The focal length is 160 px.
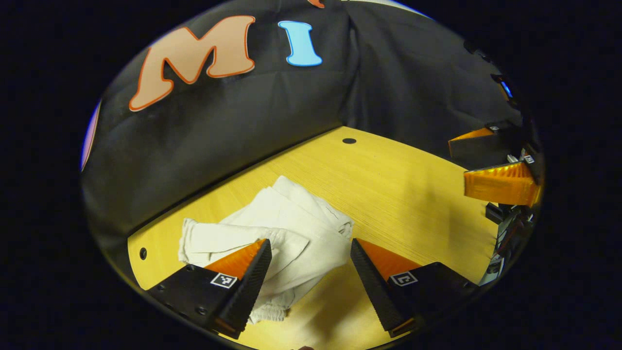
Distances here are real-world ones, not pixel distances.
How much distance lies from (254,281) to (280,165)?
0.422 meters

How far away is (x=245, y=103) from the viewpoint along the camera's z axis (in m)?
0.369

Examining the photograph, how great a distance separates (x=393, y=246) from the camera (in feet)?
0.749

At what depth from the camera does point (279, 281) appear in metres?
0.146

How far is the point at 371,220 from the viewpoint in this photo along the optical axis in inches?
11.28

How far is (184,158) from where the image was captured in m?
0.309

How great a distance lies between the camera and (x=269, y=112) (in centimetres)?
44.4

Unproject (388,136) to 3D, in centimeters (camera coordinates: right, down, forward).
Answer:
(40.6, -24.8, 71.6)

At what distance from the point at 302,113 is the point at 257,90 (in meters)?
0.208

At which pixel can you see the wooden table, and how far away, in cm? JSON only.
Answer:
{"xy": [403, 189], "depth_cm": 34.8}

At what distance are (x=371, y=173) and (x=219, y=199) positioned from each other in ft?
1.387

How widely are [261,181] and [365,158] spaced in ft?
1.084

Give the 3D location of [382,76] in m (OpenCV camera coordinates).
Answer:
(0.333, -0.538, 0.516)

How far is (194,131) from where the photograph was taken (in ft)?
0.985

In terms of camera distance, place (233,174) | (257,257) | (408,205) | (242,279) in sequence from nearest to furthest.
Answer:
(242,279)
(257,257)
(408,205)
(233,174)

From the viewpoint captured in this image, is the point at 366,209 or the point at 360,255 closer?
the point at 360,255

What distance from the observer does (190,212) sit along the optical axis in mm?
317

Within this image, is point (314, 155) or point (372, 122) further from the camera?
point (372, 122)
